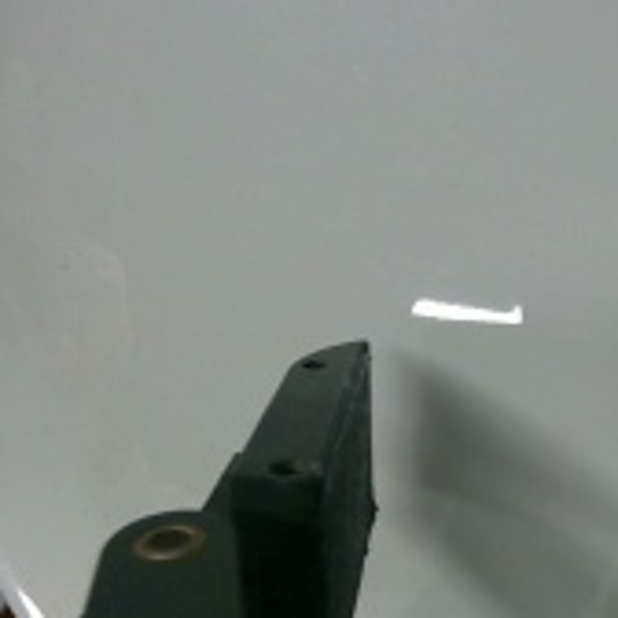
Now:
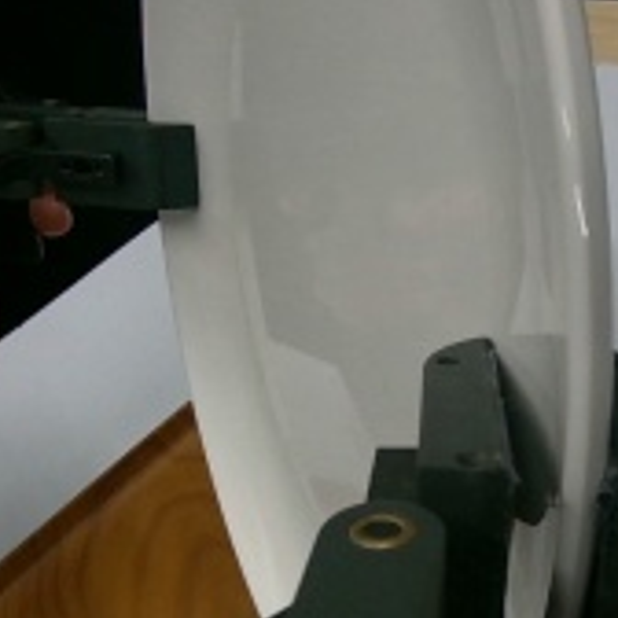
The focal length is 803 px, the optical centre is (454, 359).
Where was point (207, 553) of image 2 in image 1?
out of view
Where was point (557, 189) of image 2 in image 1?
moved
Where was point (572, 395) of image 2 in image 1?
moved
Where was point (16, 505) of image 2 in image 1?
out of view
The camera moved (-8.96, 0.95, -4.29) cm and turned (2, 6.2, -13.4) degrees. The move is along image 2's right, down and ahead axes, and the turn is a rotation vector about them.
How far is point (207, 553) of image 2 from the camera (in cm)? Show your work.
Match in image 1: out of view, so can't triangulate
Depth ≈ 32.8 cm
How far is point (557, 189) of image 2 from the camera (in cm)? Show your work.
Match in image 1: it moved, so can't triangulate
Depth ≈ 7.0 cm
